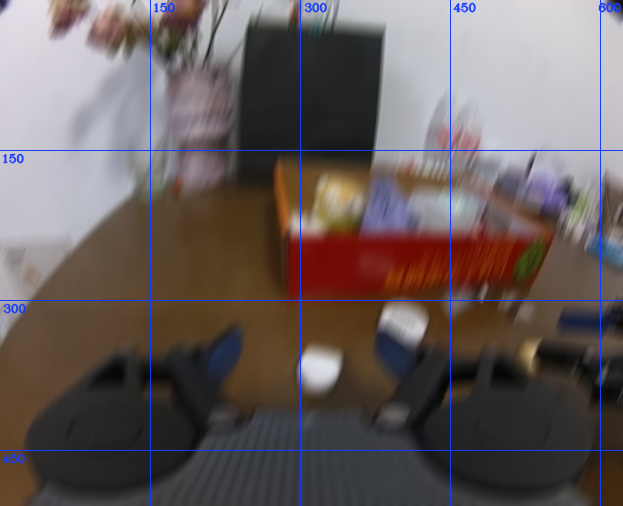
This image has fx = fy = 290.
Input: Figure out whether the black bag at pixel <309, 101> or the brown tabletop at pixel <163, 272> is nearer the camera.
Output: brown tabletop
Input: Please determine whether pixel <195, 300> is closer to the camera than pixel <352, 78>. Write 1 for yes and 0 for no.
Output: 1
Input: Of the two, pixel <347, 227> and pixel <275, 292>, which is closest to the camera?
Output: pixel <275, 292>
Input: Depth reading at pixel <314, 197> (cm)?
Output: 44.0
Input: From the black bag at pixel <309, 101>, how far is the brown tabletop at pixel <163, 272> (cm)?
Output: 38.5
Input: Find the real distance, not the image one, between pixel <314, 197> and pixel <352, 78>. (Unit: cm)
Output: 24.5
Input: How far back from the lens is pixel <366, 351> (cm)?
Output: 21.4
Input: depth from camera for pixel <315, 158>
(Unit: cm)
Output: 52.4
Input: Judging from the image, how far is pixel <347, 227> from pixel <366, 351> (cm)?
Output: 14.6
